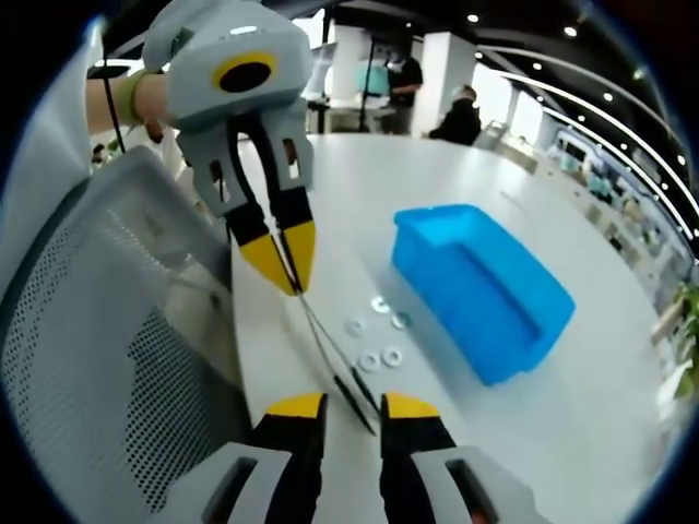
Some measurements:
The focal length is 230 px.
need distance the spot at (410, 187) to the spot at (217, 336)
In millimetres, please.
365 millimetres

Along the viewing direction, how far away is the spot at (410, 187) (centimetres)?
37.5 centimetres

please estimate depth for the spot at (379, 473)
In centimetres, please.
10.5 centimetres

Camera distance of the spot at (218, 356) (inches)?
6.5 inches

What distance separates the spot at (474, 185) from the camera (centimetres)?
44.5 centimetres

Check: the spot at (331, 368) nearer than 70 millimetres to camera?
no

